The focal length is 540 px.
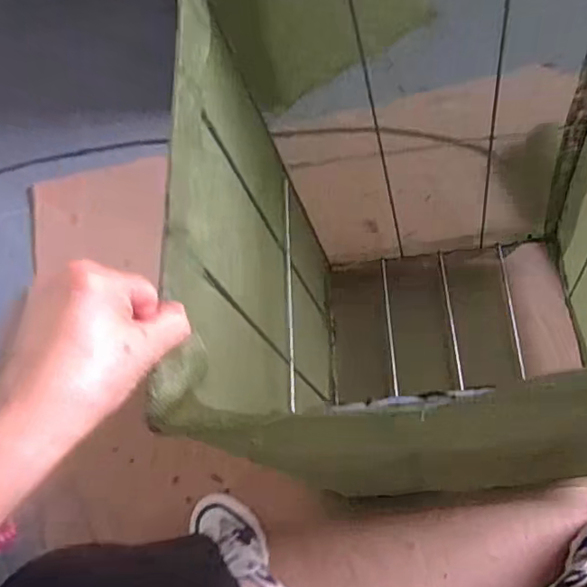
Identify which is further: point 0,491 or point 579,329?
point 579,329

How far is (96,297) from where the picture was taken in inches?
11.71

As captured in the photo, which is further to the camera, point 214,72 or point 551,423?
point 551,423

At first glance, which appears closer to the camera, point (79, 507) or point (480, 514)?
point (480, 514)

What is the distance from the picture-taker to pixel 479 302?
0.84m

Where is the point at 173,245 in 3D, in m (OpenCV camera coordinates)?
(-0.075, -0.030, 0.376)

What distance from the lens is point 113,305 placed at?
301 mm

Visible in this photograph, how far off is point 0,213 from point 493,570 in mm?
1266

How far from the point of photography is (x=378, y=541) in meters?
0.77

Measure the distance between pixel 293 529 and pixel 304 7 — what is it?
0.93 m

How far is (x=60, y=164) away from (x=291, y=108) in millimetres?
624

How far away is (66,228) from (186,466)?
553 millimetres

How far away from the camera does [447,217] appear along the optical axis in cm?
107.8

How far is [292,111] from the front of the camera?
1.15 m

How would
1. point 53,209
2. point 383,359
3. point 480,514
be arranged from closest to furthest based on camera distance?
point 480,514, point 383,359, point 53,209

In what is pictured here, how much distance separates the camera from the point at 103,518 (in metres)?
0.86

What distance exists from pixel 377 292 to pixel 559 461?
40.3cm

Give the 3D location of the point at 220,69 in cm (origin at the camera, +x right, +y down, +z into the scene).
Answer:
(-6.1, -19.9, 52.2)

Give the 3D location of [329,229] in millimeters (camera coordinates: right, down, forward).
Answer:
(68, -110, 966)

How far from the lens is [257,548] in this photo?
2.466ft

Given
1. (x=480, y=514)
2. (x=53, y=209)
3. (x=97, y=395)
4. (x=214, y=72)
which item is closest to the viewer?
(x=97, y=395)

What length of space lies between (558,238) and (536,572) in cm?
50.8

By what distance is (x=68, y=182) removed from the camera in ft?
3.76
